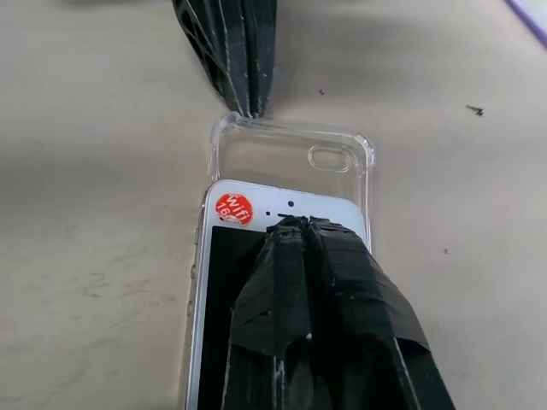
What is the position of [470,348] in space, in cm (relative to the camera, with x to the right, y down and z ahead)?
(6.2, 4.5, 10.3)

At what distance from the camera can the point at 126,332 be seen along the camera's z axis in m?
0.090

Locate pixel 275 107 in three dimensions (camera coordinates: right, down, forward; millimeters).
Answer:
(2, -35, 122)

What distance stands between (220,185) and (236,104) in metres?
0.031

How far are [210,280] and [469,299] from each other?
8.4cm

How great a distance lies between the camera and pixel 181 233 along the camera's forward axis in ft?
0.337

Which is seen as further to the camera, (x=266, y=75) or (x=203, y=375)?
(x=266, y=75)

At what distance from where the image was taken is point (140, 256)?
0.319 feet

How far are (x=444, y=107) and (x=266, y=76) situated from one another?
80 millimetres

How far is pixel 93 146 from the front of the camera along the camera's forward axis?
0.105m

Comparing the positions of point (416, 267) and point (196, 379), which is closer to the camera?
point (196, 379)

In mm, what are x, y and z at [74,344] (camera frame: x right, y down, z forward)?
(-50, 36, 86)

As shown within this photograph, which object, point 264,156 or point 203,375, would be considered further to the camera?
point 264,156

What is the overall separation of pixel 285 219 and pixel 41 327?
0.232 ft

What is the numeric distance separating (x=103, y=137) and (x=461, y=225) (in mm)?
124

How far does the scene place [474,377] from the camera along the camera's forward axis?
0.101m

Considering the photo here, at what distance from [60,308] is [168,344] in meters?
0.030

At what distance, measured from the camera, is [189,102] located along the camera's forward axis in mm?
117

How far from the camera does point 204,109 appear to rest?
0.117 m

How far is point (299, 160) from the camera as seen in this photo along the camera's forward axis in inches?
4.71

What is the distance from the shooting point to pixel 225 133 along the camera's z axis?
11.5 cm
